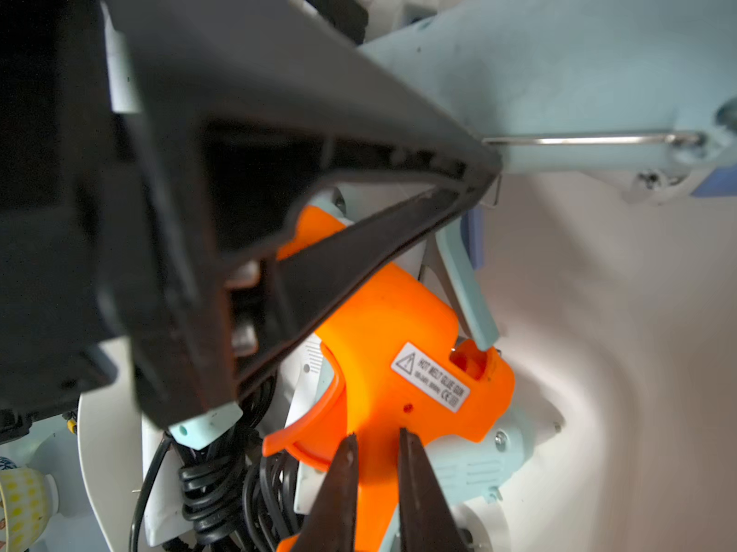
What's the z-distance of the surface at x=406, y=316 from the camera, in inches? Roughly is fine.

4 in or so.

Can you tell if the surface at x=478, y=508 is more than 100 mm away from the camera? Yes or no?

Yes

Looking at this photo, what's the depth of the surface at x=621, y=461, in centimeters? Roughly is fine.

Around 12 cm.

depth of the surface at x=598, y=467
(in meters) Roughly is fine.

Roughly 0.13 m.

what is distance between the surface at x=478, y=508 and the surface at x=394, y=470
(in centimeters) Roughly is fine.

Around 9 cm, point to point.

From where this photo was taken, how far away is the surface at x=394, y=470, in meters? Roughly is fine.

Depth: 0.10 m.

